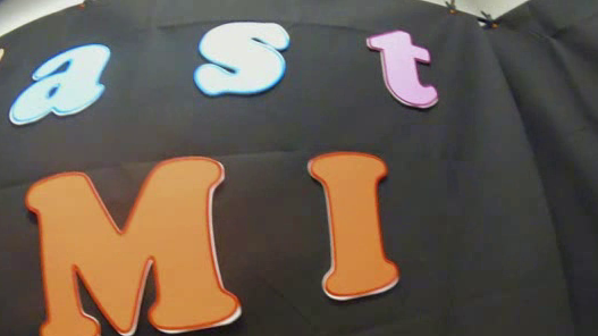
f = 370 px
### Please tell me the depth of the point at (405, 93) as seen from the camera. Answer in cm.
101.1 centimeters

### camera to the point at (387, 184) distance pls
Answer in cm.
85.5 centimeters

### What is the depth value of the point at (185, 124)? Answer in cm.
77.6 centimeters

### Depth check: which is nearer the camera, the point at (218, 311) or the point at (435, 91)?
The point at (218, 311)

